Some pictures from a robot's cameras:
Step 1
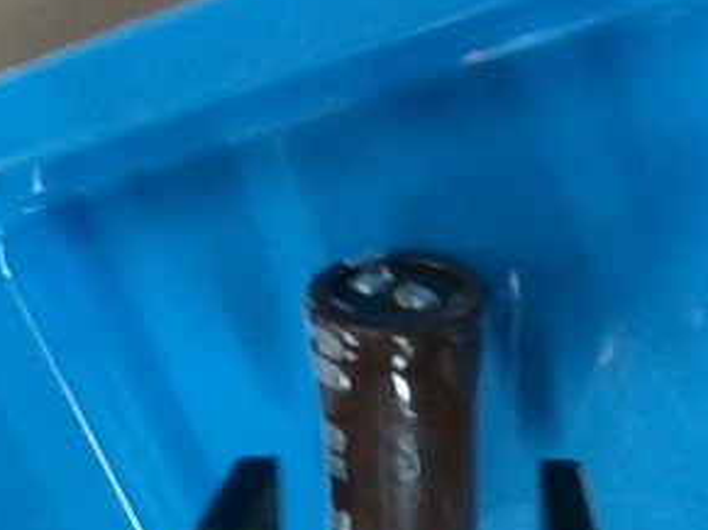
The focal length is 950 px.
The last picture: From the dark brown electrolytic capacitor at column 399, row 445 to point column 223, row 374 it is 49 millimeters.
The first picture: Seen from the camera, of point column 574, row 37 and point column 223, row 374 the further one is point column 223, row 374.
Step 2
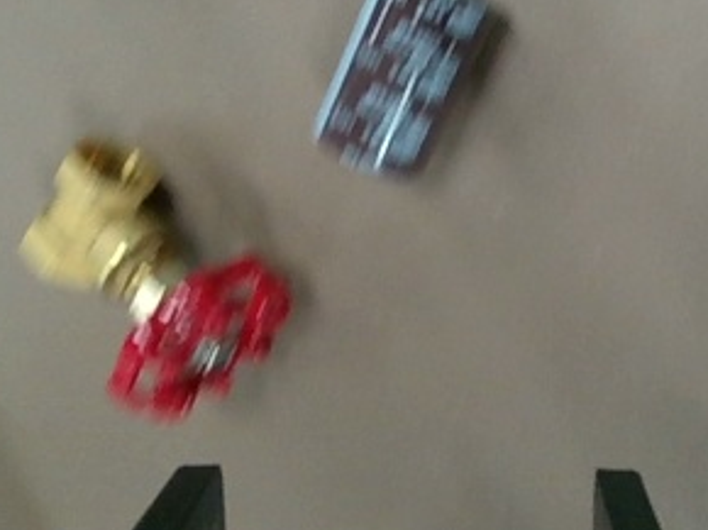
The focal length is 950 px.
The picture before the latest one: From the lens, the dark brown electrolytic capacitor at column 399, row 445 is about 154 millimeters away.
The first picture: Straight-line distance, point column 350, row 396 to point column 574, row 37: 66 millimeters.
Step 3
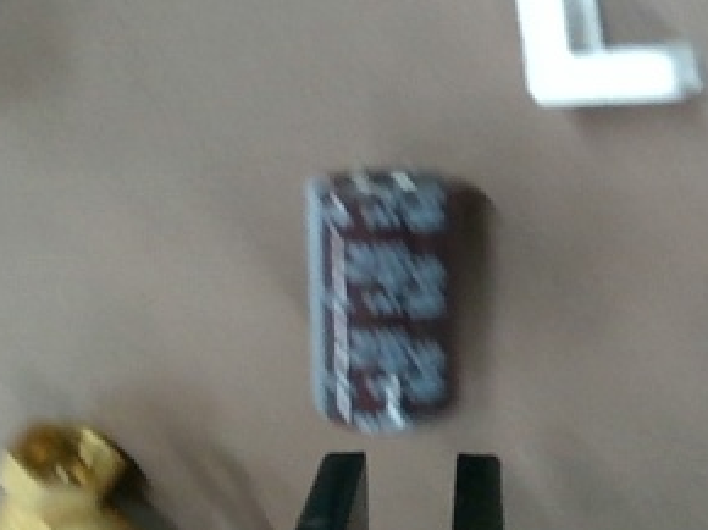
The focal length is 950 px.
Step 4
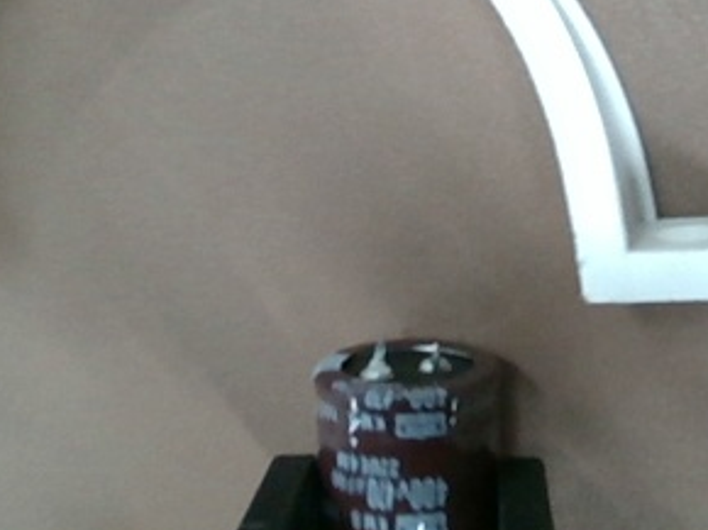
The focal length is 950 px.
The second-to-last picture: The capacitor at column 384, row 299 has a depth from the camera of 182 millimeters.
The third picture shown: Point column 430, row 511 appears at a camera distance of 214 millimeters.
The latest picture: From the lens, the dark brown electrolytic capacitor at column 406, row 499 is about 149 millimeters away.
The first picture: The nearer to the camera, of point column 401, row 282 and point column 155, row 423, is point column 401, row 282.
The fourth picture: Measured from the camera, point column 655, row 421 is 159 millimeters away.
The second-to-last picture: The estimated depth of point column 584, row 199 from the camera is 185 millimeters.
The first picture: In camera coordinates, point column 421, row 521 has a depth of 161 millimeters.
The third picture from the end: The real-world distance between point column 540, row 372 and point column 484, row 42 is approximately 89 millimeters.
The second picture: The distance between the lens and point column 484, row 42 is 230 millimeters.
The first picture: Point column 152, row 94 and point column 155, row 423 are 91 millimeters apart.
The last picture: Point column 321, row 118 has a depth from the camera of 170 millimeters.
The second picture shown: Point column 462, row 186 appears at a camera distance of 246 millimeters.
